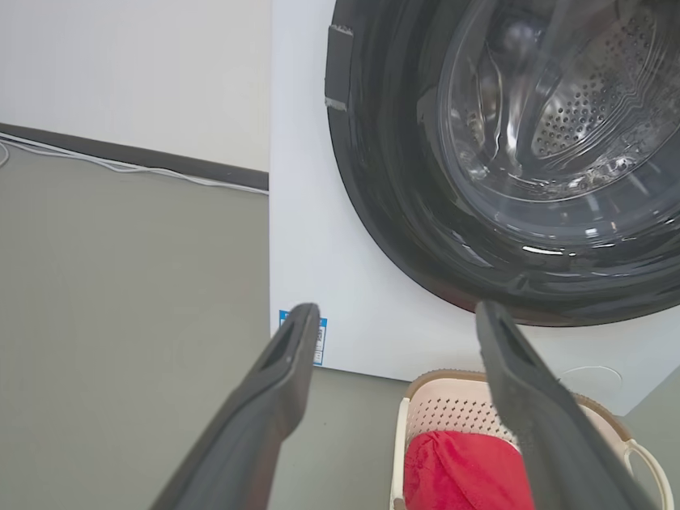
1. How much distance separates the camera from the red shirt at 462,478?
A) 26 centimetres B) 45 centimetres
B
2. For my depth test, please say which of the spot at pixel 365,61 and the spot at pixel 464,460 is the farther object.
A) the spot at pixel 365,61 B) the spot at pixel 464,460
B
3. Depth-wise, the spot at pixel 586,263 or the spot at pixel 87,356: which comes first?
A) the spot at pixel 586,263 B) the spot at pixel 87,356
A
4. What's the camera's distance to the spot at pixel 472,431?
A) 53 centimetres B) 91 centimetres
A
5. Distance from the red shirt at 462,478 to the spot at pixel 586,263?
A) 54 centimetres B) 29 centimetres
B
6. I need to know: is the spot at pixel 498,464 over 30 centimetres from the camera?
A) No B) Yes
B
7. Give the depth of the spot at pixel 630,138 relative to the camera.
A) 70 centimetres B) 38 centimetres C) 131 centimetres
B
